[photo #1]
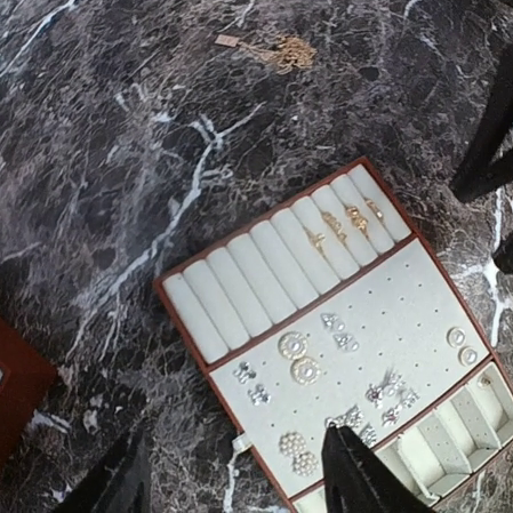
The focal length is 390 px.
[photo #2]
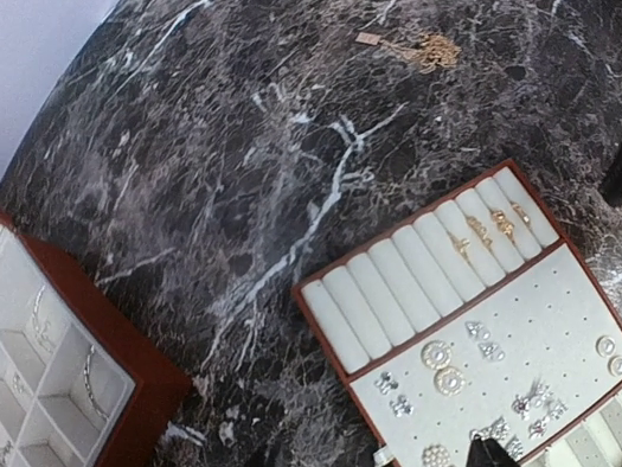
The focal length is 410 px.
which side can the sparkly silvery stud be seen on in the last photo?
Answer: right
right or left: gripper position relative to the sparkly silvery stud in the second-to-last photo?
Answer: left
